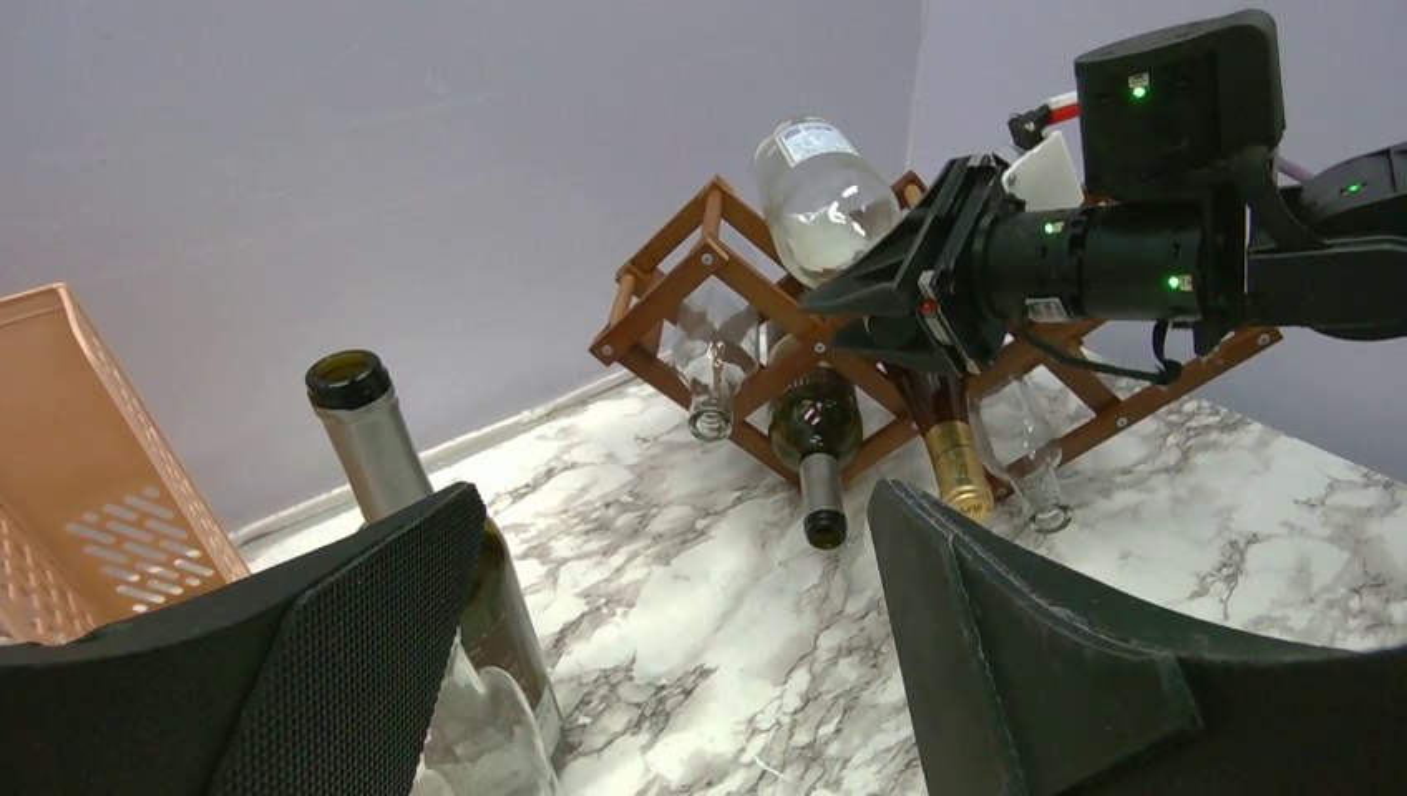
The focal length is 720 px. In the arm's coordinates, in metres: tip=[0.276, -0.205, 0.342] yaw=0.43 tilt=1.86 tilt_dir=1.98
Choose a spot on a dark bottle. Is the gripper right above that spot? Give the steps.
Dark bottle: pixel (813, 440)
Spot straight below the gripper: below the picture
Gap right in the picture ≈ 0.079 m
Gap up in the picture ≈ 0.313 m
Picture right, in the arm's axes = (cos(yaw), sin(yaw)) = (cos(0.43), sin(0.43)) = (0.909, 0.417)
Picture up, in the arm's axes = (-sin(yaw), cos(yaw)) = (-0.417, 0.909)
Move = gap right * picture right + gap up * picture up = 0.079 * (0.909, 0.417) + 0.313 * (-0.417, 0.909) = (-0.059, 0.317) m
Goal = tip + move = (0.276, -0.205) + (-0.059, 0.317) = (0.217, 0.112) m
Length of the move = sqrt((-0.059)^2 + 0.317^2) = 0.322 m
Lined up (within 0.02 m)? 0.322 >= 0.02, so no
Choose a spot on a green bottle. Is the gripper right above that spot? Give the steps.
Green bottle: pixel (374, 446)
Spot straight below the gripper: below the picture
Gap right in the picture ≈ -0.121 m
Gap up in the picture ≈ 0.105 m
Picture right, in the arm's axes = (cos(yaw), sin(yaw)) = (cos(0.43), sin(0.43)) = (0.909, 0.417)
Picture up, in the arm's axes = (-sin(yaw), cos(yaw)) = (-0.417, 0.909)
Move = gap right * picture right + gap up * picture up = -0.121 * (0.909, 0.417) + 0.105 * (-0.417, 0.909) = (-0.154, 0.045) m
Goal = tip + move = (0.276, -0.205) + (-0.154, 0.045) = (0.122, -0.160) m
Length of the move = sqrt((-0.154)^2 + 0.045^2) = 0.160 m
Lined up (within 0.02 m)? 0.160 >= 0.02, so no
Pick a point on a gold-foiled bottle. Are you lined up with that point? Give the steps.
Gold-foiled bottle: pixel (951, 461)
Spot straight below the gripper: below the picture
Gap right in the picture ≈ 0.149 m
Gap up in the picture ≈ 0.227 m
Picture right, in the arm's axes = (cos(yaw), sin(yaw)) = (cos(0.43), sin(0.43)) = (0.909, 0.417)
Picture up, in the arm's axes = (-sin(yaw), cos(yaw)) = (-0.417, 0.909)
Move = gap right * picture right + gap up * picture up = 0.149 * (0.909, 0.417) + 0.227 * (-0.417, 0.909) = (0.041, 0.268) m
Goal = tip + move = (0.276, -0.205) + (0.041, 0.268) = (0.317, 0.063) m
Length of the move = sqrt(0.041^2 + 0.268^2) = 0.271 m
Lined up (within 0.02 m)? 0.271 >= 0.02, so no
